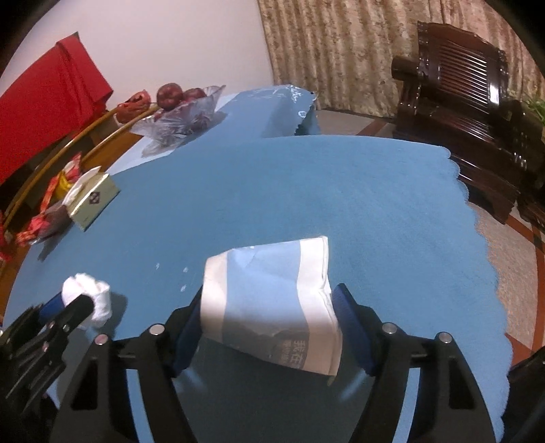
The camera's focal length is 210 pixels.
Question: what is distance of the blue tablecloth at (340, 190) to the camera
(Unit: centimeters) Use a full sentence.
Answer: The camera sees the blue tablecloth at (340, 190) at a depth of 19.6cm.

Question: Measure the blue tablecloth at (340, 190) to the paper cup at (268, 300), straight line. (Unit: centimeters) Use a full sentence.
Answer: The distance of the blue tablecloth at (340, 190) from the paper cup at (268, 300) is about 14.1cm.

Question: Between the spot at (137, 324) and the spot at (219, 302), what's closest to the camera? Use a full sentence.
Answer: Measured from the camera, the closer of the spot at (137, 324) and the spot at (219, 302) is the spot at (219, 302).

Question: Need the farther of the spot at (285, 58) and the paper cup at (268, 300) from the camera. Use a full sentence.
Answer: Of the pair the spot at (285, 58) and the paper cup at (268, 300), the one farther out is the spot at (285, 58).

Question: What is the distance between the camera and the spot at (297, 248)? (Unit: centimeters) Use a full sentence.
Answer: From the viewpoint of this photo, the spot at (297, 248) is 11.9cm away.

